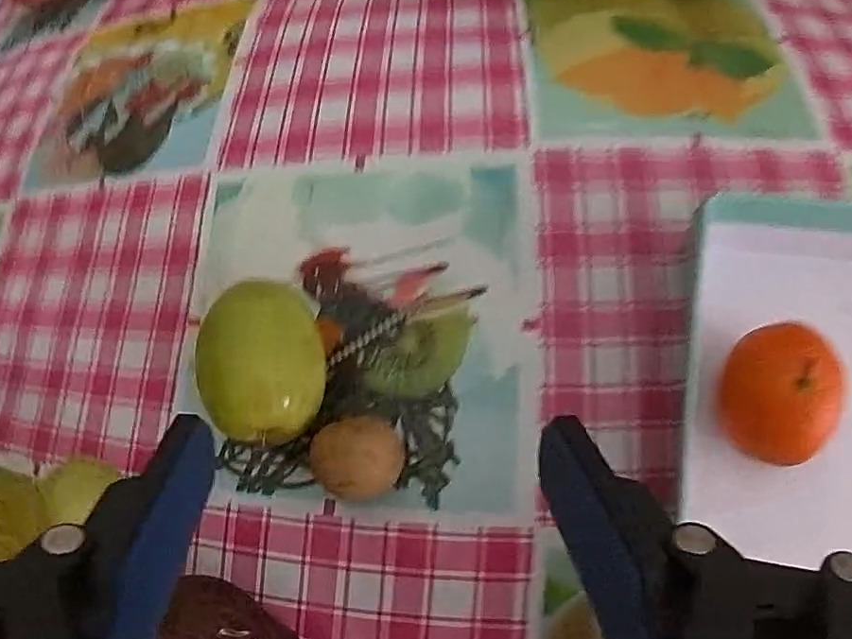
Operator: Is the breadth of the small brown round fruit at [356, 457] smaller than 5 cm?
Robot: yes
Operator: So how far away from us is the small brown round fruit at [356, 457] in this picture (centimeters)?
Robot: 15.1 cm
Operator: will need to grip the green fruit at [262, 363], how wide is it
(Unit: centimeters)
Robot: 3.8 cm
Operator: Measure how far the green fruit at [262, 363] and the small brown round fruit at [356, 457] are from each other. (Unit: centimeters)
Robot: 3.6 cm
